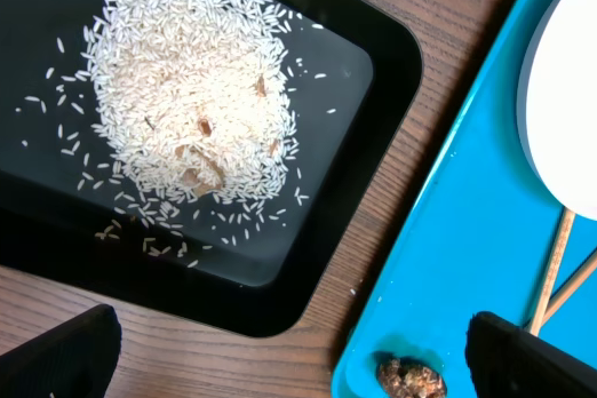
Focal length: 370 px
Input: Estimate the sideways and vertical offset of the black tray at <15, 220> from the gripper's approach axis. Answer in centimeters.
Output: Shift 15.6 centimeters left and 3.1 centimeters down.
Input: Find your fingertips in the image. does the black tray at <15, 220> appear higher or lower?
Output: In the image, the black tray at <15, 220> appears higher than the fingertips.
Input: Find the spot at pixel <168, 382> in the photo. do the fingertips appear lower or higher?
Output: In the photo, the fingertips appear higher than the spot at pixel <168, 382>.
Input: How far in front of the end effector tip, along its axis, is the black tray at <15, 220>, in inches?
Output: 4.2 inches.
